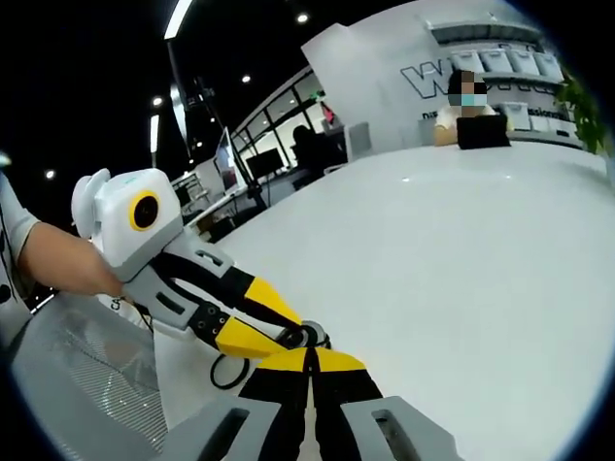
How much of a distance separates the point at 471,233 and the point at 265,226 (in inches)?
18.41

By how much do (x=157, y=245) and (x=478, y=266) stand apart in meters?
0.258

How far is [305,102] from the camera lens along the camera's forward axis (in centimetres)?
309.3

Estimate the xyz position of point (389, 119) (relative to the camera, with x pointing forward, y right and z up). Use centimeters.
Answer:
(200.7, 93.1, 130.4)

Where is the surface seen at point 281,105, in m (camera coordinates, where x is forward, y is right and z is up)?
(3.381, -0.503, 2.400)

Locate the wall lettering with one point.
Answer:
(430, 78)

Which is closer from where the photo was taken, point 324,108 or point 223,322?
point 223,322

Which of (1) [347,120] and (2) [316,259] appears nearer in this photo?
(2) [316,259]

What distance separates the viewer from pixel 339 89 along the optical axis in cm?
209.8

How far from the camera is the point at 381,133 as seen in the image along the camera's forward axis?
7.013 feet

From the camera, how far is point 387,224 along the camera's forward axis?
28.1 centimetres

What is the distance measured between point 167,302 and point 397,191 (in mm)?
416

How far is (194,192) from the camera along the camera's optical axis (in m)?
4.131

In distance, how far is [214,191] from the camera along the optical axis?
444.1 cm

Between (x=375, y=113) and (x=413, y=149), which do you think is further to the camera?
(x=375, y=113)

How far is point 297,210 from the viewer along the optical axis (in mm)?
563

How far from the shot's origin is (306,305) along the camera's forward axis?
0.194 m

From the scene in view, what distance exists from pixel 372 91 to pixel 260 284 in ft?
8.399
